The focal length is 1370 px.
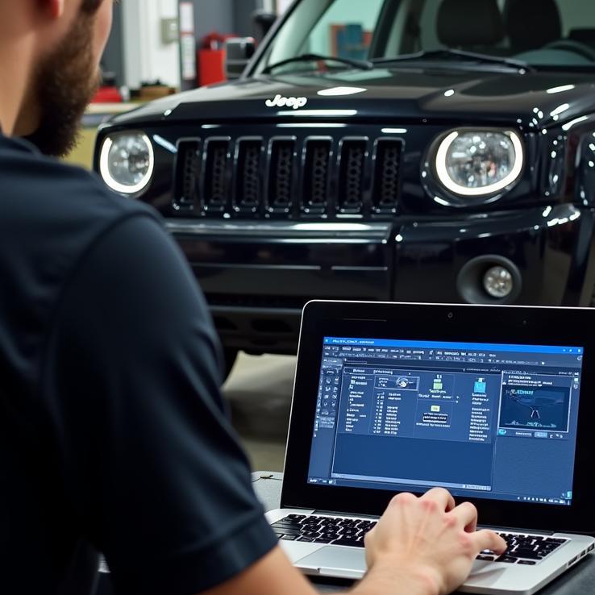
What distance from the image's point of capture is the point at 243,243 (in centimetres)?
396

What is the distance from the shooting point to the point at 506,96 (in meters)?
3.93

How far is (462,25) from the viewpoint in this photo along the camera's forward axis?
490 centimetres

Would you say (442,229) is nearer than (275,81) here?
Yes

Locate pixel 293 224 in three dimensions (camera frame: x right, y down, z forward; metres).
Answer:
(-0.01, -0.21, 3.96)

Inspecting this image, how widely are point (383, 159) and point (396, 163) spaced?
0.04 meters

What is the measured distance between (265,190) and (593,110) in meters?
0.97

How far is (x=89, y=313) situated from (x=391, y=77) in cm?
355

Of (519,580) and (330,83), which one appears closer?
(519,580)

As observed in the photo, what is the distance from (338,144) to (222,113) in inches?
16.3

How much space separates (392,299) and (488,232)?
1.04 ft

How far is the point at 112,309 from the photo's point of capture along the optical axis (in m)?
0.92

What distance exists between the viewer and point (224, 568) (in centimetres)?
95

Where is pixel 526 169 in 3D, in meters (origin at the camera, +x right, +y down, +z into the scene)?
(0.62, -0.35, 3.73)

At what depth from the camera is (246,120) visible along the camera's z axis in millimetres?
4070

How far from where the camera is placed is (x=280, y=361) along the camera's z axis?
5.69m

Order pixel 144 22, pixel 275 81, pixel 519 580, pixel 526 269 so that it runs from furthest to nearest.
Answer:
pixel 144 22 > pixel 275 81 > pixel 526 269 > pixel 519 580

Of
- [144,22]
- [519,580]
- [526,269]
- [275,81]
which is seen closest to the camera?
[519,580]

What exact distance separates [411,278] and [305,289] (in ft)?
1.01

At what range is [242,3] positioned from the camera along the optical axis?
1348 centimetres

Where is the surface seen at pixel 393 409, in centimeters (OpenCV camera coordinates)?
(12, 14, 166)

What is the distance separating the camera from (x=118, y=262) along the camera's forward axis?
0.93 m

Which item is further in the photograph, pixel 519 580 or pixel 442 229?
pixel 442 229
